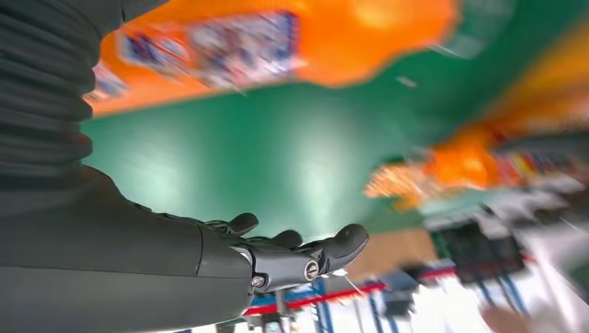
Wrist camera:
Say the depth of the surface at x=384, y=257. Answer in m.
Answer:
Roughly 0.721 meters.
